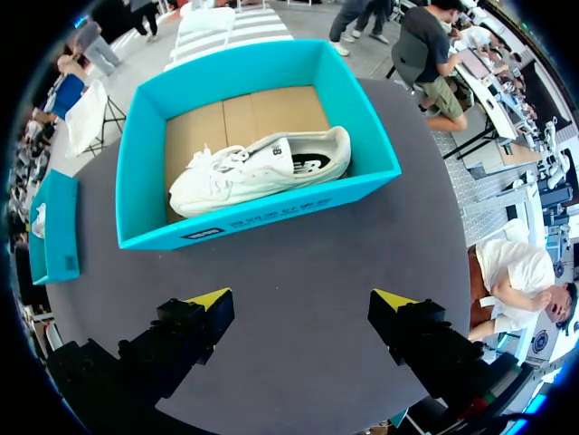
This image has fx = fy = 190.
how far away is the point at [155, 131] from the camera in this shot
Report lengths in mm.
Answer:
Its depth is about 264 mm.
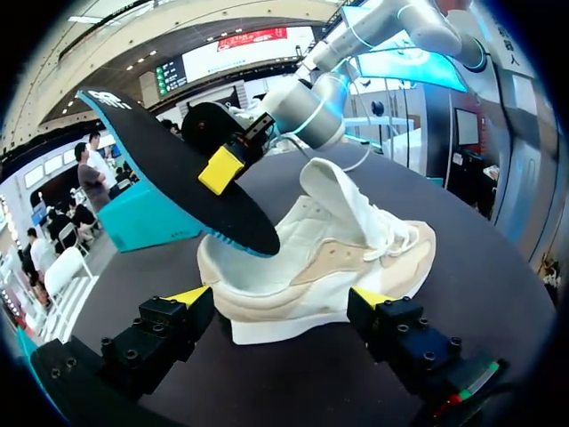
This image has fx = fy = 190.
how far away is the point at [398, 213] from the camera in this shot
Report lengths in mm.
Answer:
Its depth is about 330 mm.
